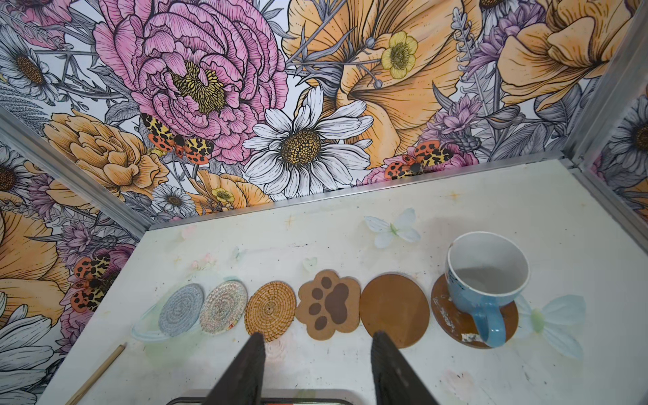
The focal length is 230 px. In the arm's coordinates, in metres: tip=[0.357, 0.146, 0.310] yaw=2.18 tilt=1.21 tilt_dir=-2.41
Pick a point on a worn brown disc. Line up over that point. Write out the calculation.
Worn brown disc: pixel (395, 308)
Spot straight below the gripper: (381, 404)
Error right in the picture ≈ 0.044 m
Error up in the picture ≈ 0.113 m
Picture right, in the arm's axes = (cos(yaw), sin(yaw)) = (cos(2.18), sin(2.18)) = (-0.572, 0.820)
Picture up, in the arm's axes = (-sin(yaw), cos(yaw)) = (-0.820, -0.572)
Move = error right * picture right + error up * picture up = 0.044 * (-0.572, 0.820) + 0.113 * (-0.820, -0.572) = (-0.118, -0.029) m
New position = tip + move = (0.357, 0.146) + (-0.118, -0.029) = (0.239, 0.117) m
Distance to move = sqrt((-0.118)^2 + (-0.029)^2) = 0.122 m
Lined up before moving (within 0.02 m)? 0.122 >= 0.02, so no
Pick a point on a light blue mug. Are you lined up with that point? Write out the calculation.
Light blue mug: pixel (487, 265)
Spot straight below the gripper: (381, 404)
Error right in the picture ≈ 0.179 m
Error up in the picture ≈ 0.137 m
Picture right, in the arm's axes = (cos(yaw), sin(yaw)) = (cos(2.18), sin(2.18)) = (-0.572, 0.820)
Picture up, in the arm's axes = (-sin(yaw), cos(yaw)) = (-0.820, -0.572)
Move = error right * picture right + error up * picture up = 0.179 * (-0.572, 0.820) + 0.137 * (-0.820, -0.572) = (-0.215, 0.068) m
New position = tip + move = (0.357, 0.146) + (-0.215, 0.068) = (0.142, 0.214) m
Distance to move = sqrt((-0.215)^2 + 0.068^2) = 0.225 m
Lined up (within 0.02 m)? 0.225 >= 0.02, so no
